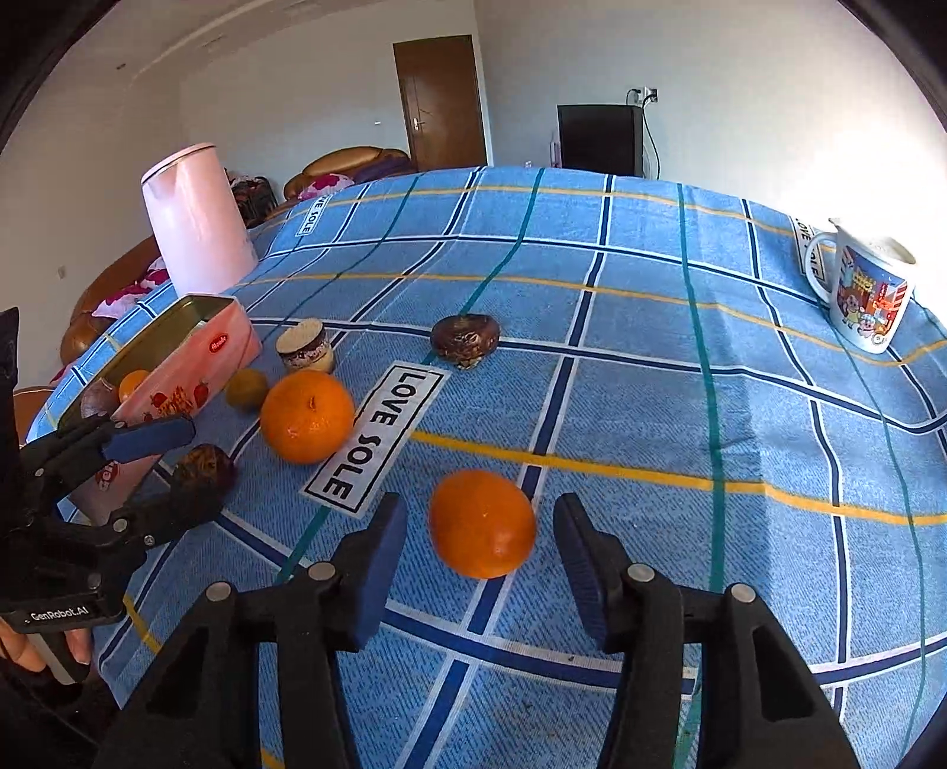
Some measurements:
The width across the small orange works out to 34 millimetres.
